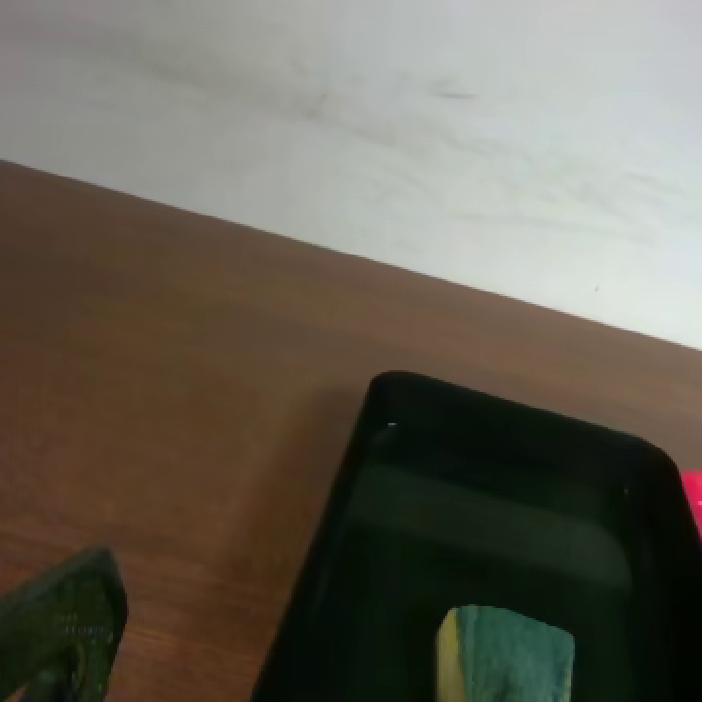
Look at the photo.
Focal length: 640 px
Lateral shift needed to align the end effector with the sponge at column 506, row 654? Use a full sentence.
For the fingers to line up with the sponge at column 506, row 654, the hand should shift 2.7 cm to the right.
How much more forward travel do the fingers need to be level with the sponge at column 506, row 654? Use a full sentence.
Looking down the gripper's axis, the fingertips are behind the sponge at column 506, row 654 by 9.9 cm.
